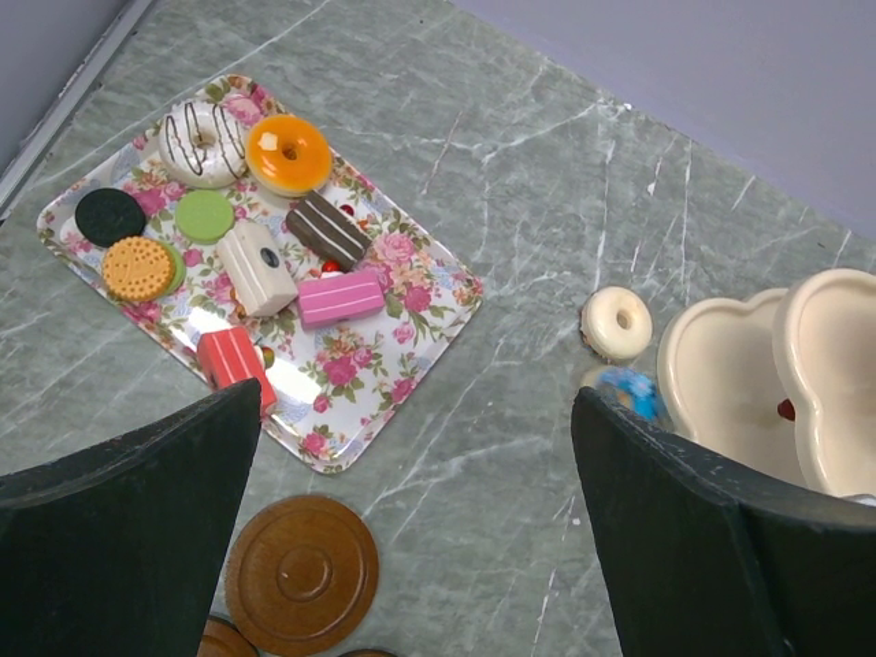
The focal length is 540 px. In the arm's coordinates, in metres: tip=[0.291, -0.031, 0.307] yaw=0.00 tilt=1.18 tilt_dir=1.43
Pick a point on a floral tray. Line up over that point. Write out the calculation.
Floral tray: pixel (342, 377)
Going straight down, the gripper lands at: (312, 451)
Error right in the image ≈ 0.020 m
Error up in the image ≈ 0.059 m
Image right, in the arm's axes = (cos(yaw), sin(yaw)) = (cos(0.00), sin(0.00)) = (1.000, 0.000)
Image up, in the arm's axes = (-sin(yaw), cos(yaw)) = (0.000, 1.000)
Move = error right × image right + error up × image up = 0.020 × (1.000, 0.000) + 0.059 × (0.000, 1.000) = (0.020, 0.059) m
Goal = tip + move = (0.291, -0.031) + (0.020, 0.059) = (0.311, 0.028) m
Length of the move = √(0.020² + 0.059²) = 0.062 m
Lined up already (within 0.02 m)? 0.062 ≥ 0.02, so no
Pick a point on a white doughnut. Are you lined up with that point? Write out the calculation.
White doughnut: pixel (201, 140)
Going straight down, the gripper lands at: (312, 451)
Error right in the image ≈ -0.106 m
Error up in the image ≈ 0.233 m
Image right, in the arm's axes = (cos(yaw), sin(yaw)) = (cos(0.00), sin(0.00)) = (1.000, 0.000)
Image up, in the arm's axes = (-sin(yaw), cos(yaw)) = (0.000, 1.000)
Move = error right × image right + error up × image up = -0.106 × (1.000, 0.000) + 0.233 × (0.000, 1.000) = (-0.106, 0.233) m
Goal = tip + move = (0.291, -0.031) + (-0.106, 0.233) = (0.185, 0.202) m
Length of the move = √((-0.106)² + 0.233²) = 0.256 m
Lined up (within 0.02 m)? 0.256 ≥ 0.02, so no
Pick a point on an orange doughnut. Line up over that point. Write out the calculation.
Orange doughnut: pixel (288, 151)
Going straight down, the gripper lands at: (312, 451)
Error right in the image ≈ -0.040 m
Error up in the image ≈ 0.241 m
Image right, in the arm's axes = (cos(yaw), sin(yaw)) = (cos(0.00), sin(0.00)) = (1.000, 0.000)
Image up, in the arm's axes = (-sin(yaw), cos(yaw)) = (0.000, 1.000)
Move = error right × image right + error up × image up = -0.040 × (1.000, 0.000) + 0.241 × (0.000, 1.000) = (-0.040, 0.241) m
Goal = tip + move = (0.291, -0.031) + (-0.040, 0.241) = (0.251, 0.210) m
Length of the move = √((-0.040)² + 0.241²) = 0.244 m
Lined up already (within 0.02 m)? 0.244 ≥ 0.02, so no
